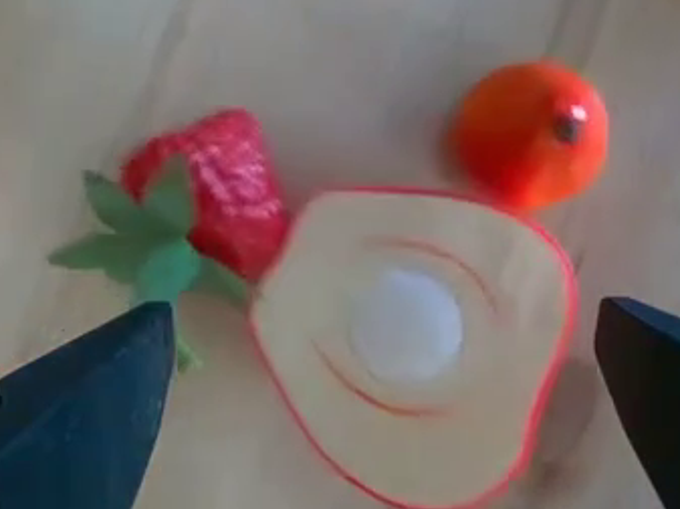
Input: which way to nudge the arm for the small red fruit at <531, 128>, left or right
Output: right
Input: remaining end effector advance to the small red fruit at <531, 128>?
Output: 2.5 centimetres
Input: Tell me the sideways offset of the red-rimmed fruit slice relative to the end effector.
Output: right: 0.3 centimetres
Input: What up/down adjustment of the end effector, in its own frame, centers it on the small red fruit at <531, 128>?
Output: up: 2.7 centimetres
